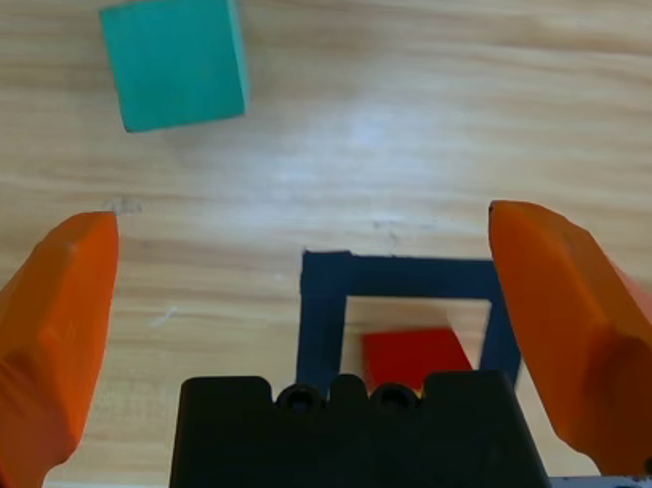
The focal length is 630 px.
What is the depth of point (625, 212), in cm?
25.8
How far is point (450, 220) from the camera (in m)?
0.26
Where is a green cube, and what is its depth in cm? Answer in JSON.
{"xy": [177, 55], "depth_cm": 19.7}
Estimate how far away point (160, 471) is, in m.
0.30
